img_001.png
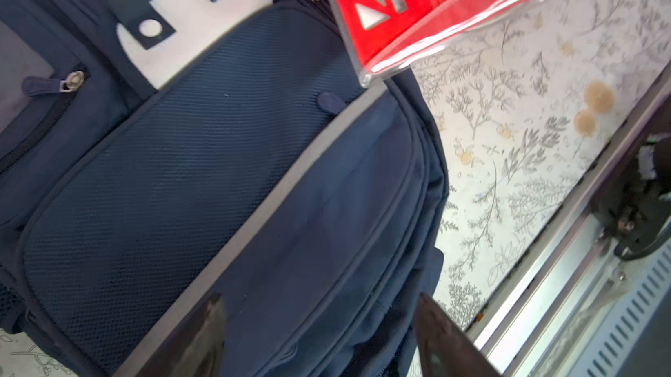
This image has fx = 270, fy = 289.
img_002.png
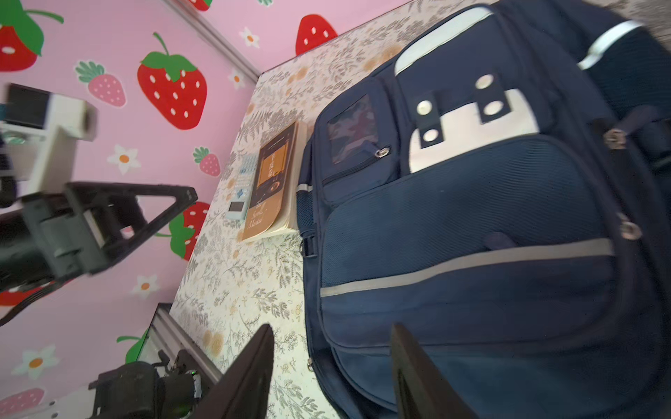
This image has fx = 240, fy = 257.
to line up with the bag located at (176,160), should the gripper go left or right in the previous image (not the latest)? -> Left.
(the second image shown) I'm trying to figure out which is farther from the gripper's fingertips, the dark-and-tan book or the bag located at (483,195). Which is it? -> The dark-and-tan book.
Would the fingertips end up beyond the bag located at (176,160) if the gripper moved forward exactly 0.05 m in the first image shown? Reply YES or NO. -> NO.
